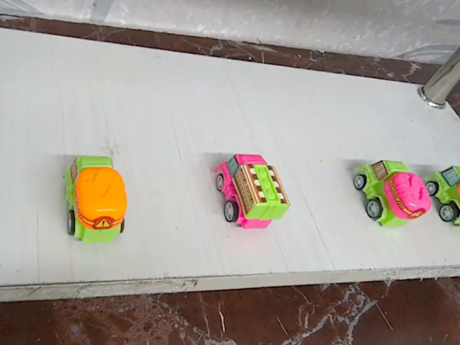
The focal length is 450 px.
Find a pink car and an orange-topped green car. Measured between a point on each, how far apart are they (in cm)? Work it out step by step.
Pink car: at (248, 184), depth ≈ 27.0 cm
Orange-topped green car: at (96, 187), depth ≈ 23.2 cm
Gap across the image ≈ 8.5 cm
Depth gap = 27.0 - 23.2 = 3.8 cm
Straight-line distance = √(gap across the image² + depth gap²) = √(8.5² + 3.8²) = 9.3 cm
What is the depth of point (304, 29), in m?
0.618
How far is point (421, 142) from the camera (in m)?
0.415
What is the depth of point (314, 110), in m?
0.395
